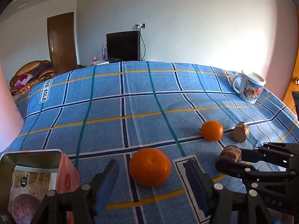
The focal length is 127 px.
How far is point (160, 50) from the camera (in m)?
1.29
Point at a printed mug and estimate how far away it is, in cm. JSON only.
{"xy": [249, 88], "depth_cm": 30.9}
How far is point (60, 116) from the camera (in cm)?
23.4
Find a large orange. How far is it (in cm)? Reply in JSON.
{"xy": [149, 167], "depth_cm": 12.7}
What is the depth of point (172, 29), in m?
1.03
